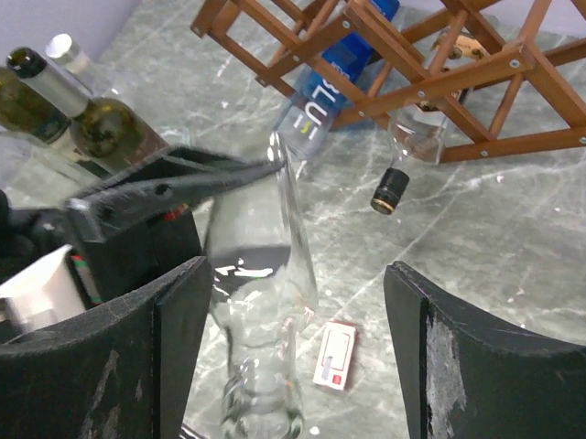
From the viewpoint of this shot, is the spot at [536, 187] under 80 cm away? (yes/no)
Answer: Yes
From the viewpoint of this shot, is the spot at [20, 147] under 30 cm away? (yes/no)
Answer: No
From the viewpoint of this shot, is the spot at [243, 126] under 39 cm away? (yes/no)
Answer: No
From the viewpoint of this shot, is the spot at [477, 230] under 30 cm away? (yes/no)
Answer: No
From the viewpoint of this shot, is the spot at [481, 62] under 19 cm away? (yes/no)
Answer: No
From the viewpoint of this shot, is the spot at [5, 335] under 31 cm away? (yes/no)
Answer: Yes
